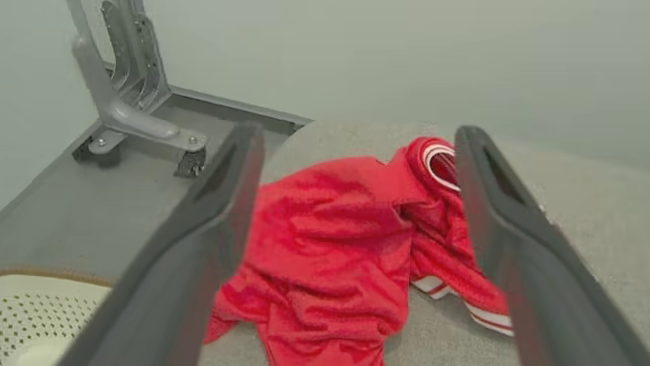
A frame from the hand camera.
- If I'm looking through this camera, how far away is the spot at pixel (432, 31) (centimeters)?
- Approximately 70.8 cm.
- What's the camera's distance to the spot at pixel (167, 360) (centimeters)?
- That's 6.7 cm.
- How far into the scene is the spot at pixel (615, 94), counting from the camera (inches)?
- It's roughly 26.9 in from the lens.
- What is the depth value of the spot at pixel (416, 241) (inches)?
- Roughly 13.7 in.
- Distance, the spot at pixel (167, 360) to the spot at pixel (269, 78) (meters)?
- Looks like 0.857 m.
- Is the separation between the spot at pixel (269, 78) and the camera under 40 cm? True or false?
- false
